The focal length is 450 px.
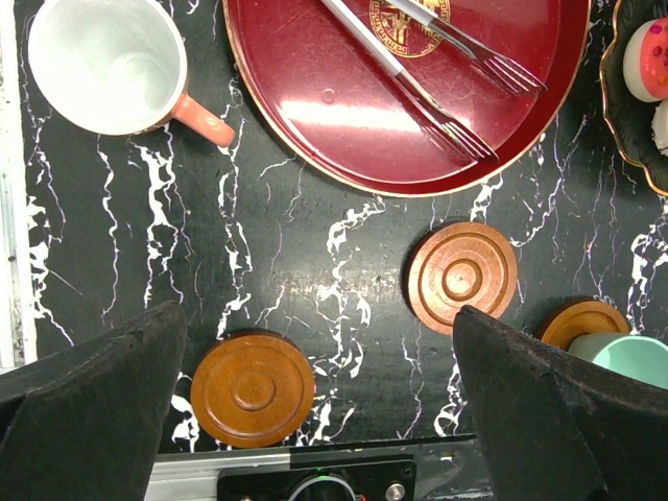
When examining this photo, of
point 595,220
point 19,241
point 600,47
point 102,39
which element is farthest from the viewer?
point 595,220

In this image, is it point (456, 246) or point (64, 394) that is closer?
point (64, 394)

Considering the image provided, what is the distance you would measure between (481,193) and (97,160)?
0.329m

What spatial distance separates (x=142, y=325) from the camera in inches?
4.59

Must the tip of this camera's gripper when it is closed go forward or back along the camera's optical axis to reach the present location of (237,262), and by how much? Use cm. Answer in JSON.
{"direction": "forward", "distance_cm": 23.6}

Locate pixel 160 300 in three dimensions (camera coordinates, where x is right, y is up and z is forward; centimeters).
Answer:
(-14.7, -4.2, 37.7)

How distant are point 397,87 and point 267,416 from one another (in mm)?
311

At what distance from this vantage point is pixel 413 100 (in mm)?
387

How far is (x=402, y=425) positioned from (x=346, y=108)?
1.008 feet

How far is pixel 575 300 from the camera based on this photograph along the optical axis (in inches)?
18.26

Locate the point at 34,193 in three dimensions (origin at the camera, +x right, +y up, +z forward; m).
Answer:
(-0.232, 0.044, 0.342)

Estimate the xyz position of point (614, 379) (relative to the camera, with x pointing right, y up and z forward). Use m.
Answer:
(0.053, -0.024, 0.085)

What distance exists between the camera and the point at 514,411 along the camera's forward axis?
0.336 ft

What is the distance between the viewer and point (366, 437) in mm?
444

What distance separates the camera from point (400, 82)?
0.380 meters

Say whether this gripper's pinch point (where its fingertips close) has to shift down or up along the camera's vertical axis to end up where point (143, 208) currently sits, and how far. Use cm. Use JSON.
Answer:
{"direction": "up", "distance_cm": 5.3}

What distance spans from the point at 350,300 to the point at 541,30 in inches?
11.48

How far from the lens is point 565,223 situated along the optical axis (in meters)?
0.445

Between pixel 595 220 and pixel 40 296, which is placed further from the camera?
pixel 595 220

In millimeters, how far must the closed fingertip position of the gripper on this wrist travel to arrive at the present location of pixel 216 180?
250

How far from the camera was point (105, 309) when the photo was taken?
1.212 ft

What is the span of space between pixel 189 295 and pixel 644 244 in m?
0.455

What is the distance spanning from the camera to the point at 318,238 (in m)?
0.396

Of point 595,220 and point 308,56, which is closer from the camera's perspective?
point 308,56

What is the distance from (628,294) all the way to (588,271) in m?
0.060

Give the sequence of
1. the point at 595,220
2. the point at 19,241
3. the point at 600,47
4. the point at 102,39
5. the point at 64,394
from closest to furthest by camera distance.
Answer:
the point at 64,394 → the point at 102,39 → the point at 19,241 → the point at 600,47 → the point at 595,220

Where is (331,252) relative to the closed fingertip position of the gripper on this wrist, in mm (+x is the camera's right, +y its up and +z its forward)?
(3, 18, 252)
